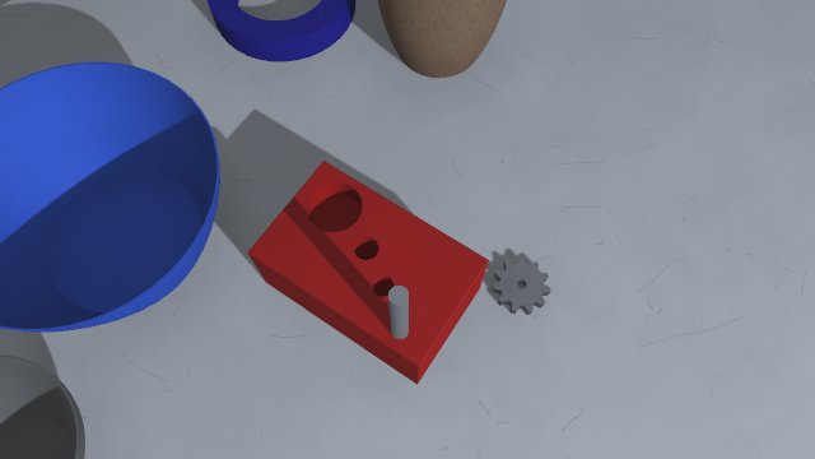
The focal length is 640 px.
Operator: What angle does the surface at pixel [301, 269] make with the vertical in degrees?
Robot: 90
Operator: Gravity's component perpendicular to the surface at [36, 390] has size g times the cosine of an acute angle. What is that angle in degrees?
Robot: 57
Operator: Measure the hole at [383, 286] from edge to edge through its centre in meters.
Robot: 0.012
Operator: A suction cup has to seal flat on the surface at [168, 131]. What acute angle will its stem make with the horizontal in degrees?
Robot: 23
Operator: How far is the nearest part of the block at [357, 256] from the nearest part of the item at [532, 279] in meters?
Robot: 0.008
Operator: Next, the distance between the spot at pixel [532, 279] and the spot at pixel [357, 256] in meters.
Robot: 0.119
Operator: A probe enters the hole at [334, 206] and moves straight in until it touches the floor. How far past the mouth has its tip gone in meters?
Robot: 0.018
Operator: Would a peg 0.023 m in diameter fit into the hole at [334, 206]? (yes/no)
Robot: Yes.
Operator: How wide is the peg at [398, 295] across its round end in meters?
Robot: 0.010
